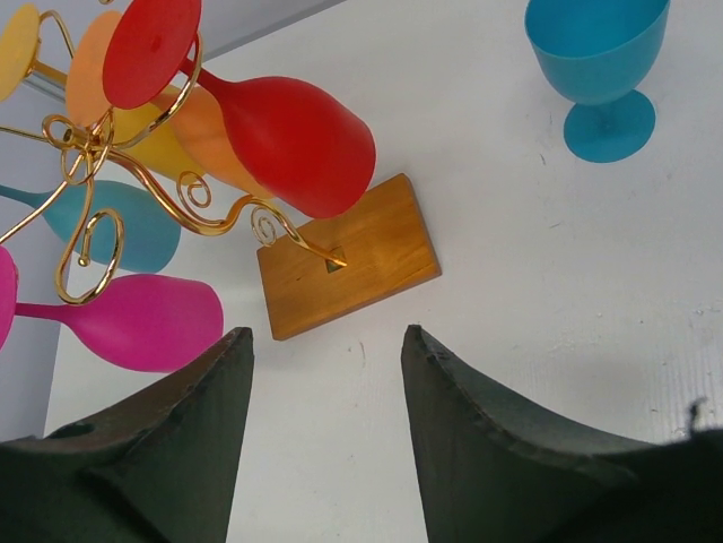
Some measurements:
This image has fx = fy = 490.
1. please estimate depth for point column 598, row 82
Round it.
I'd estimate 13 inches.
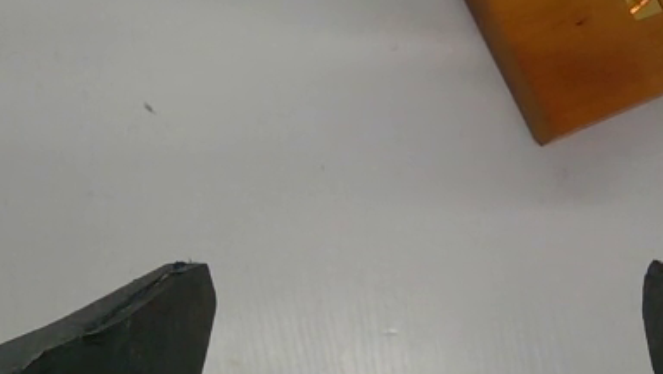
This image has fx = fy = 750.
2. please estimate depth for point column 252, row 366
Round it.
I'd estimate 14 inches.
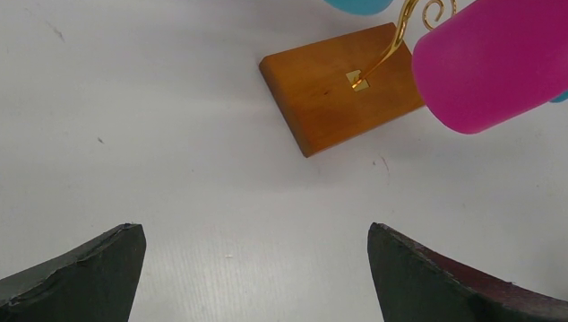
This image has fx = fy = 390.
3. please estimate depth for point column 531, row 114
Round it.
I'd estimate 25 inches.
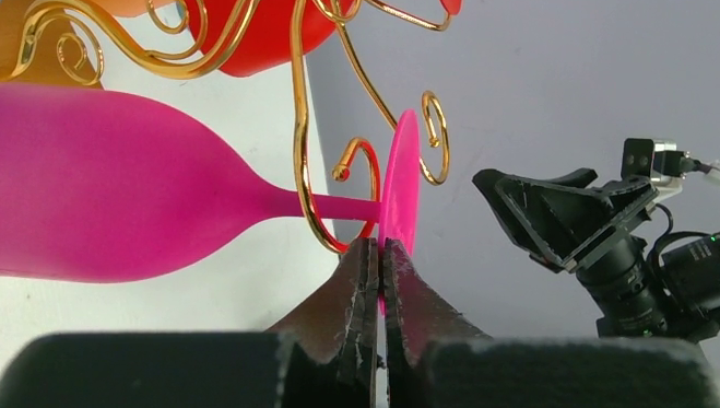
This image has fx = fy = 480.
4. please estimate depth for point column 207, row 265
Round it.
I'd estimate 22 inches.
